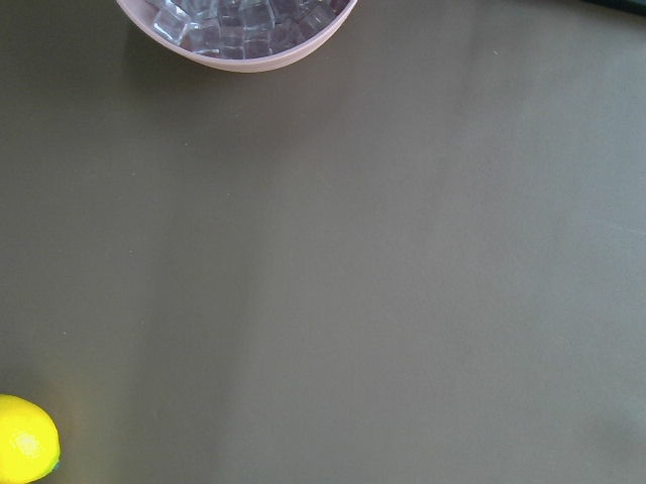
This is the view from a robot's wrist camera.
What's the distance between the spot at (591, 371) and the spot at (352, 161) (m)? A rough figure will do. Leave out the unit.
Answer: 0.29
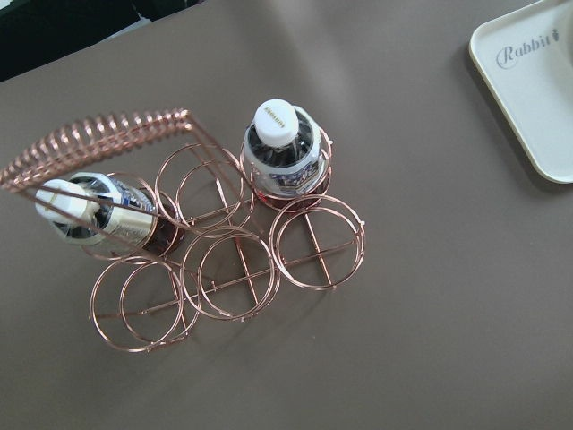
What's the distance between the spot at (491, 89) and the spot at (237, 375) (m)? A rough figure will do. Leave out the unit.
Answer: 0.45
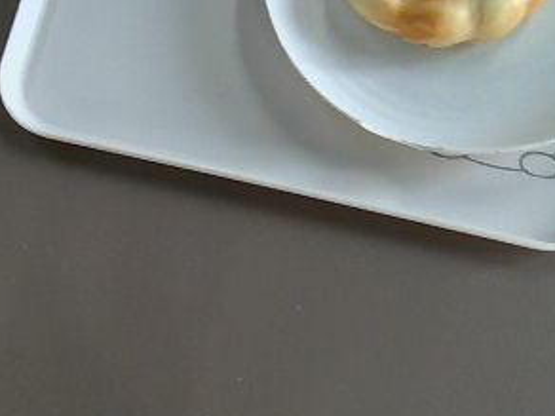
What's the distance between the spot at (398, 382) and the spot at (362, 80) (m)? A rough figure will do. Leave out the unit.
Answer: 0.14
